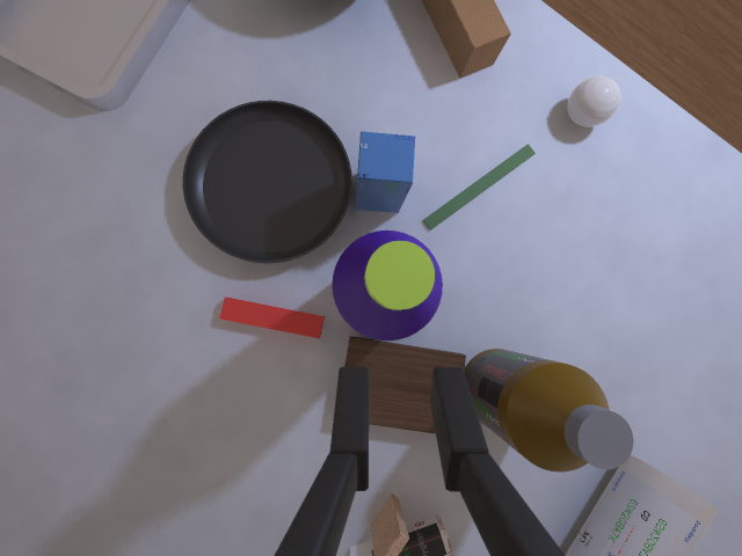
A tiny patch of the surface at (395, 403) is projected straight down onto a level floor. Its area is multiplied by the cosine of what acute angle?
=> approximately 0 degrees
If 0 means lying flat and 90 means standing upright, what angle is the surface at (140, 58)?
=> approximately 89 degrees
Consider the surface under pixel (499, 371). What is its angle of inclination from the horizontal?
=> approximately 90 degrees
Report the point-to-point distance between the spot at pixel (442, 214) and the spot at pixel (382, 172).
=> approximately 0.10 metres
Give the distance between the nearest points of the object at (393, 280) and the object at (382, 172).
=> approximately 0.05 metres
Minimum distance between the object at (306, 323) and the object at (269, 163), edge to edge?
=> approximately 0.03 metres
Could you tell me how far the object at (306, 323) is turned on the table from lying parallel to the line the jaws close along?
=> approximately 11 degrees
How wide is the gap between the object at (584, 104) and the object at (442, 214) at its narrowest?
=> approximately 0.04 metres
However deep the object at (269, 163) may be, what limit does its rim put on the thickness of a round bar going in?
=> approximately 0.14 metres
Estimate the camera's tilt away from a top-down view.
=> approximately 6 degrees
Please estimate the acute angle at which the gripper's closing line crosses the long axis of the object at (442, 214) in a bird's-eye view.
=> approximately 37 degrees
